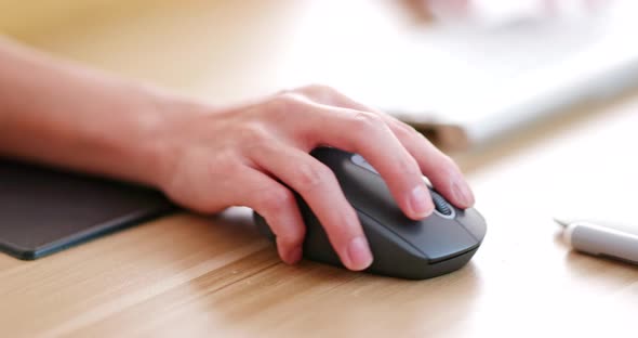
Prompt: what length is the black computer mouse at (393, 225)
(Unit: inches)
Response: 3.7

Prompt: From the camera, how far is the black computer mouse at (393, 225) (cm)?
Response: 57.3

